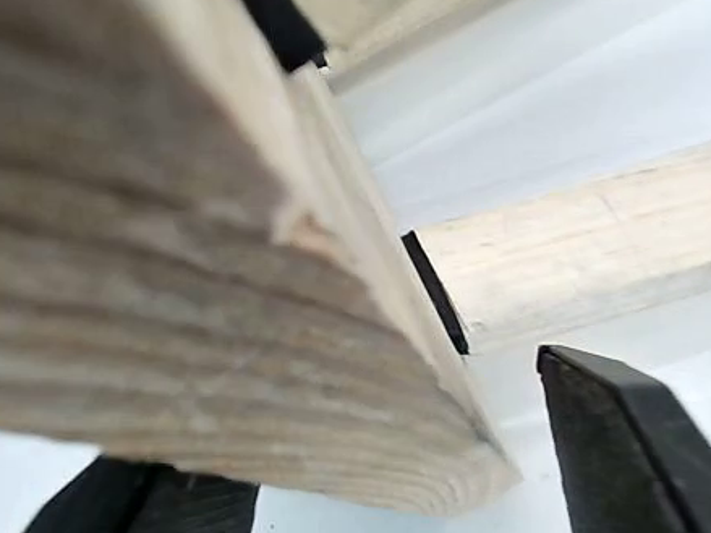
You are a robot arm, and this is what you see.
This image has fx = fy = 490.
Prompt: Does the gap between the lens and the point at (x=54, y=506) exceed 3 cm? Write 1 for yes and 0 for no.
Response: 1

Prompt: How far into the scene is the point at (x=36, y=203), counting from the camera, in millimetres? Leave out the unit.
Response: 42

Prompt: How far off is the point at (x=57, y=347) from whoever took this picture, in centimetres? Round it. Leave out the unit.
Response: 5

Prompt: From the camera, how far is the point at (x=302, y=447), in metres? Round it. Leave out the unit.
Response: 0.07

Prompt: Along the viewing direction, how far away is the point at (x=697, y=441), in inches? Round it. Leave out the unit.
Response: 2

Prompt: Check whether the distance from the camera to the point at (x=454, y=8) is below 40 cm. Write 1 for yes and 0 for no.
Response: 1

